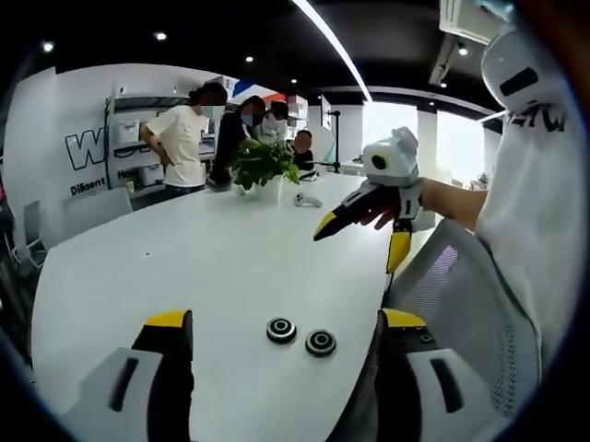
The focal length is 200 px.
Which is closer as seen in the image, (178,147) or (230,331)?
(230,331)

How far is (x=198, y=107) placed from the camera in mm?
1081

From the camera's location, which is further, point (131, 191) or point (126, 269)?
point (131, 191)

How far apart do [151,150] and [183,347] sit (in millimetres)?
2940

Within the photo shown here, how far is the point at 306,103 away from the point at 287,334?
219.36 inches

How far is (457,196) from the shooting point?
0.242 metres

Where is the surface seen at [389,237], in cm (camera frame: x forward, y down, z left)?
(58.7, 4.2, -32.6)

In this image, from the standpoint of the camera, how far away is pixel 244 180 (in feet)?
3.028

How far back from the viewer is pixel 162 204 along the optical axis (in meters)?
0.954

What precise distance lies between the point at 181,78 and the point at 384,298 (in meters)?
3.621

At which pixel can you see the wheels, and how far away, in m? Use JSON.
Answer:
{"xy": [282, 331], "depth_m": 0.254}

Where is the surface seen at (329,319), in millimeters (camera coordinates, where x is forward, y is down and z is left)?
(296, 161, -65)

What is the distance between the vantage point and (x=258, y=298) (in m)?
0.344

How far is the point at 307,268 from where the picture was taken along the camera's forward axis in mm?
438

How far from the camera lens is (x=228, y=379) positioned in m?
0.185

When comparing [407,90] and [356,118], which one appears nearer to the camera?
[407,90]

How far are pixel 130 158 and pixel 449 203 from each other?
117.40 inches

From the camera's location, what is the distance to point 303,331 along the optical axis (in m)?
0.274

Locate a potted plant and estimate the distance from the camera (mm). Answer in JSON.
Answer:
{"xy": [263, 164], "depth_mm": 873}
